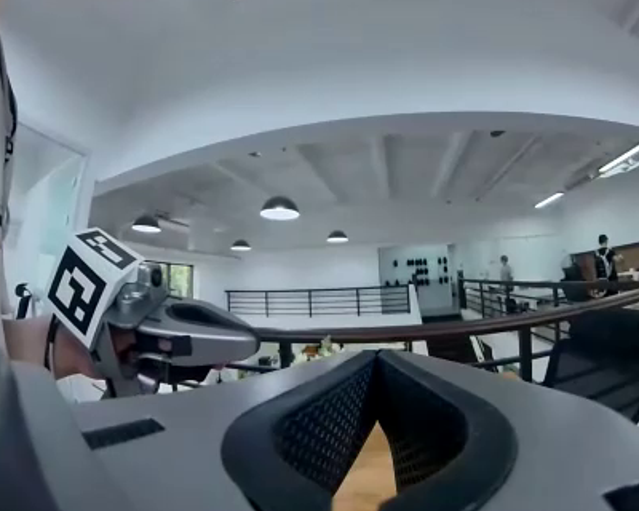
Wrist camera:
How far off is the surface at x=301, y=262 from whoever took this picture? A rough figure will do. It's 25 feet away.
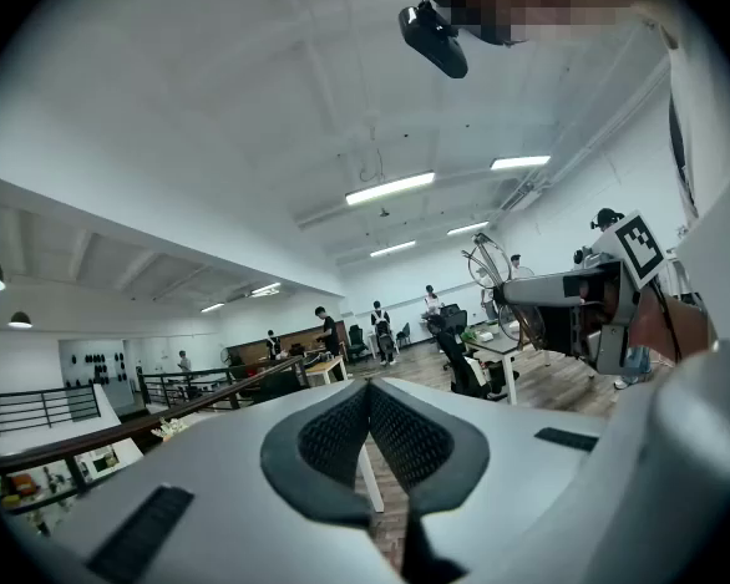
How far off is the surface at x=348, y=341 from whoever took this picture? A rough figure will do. It's 20 feet away.
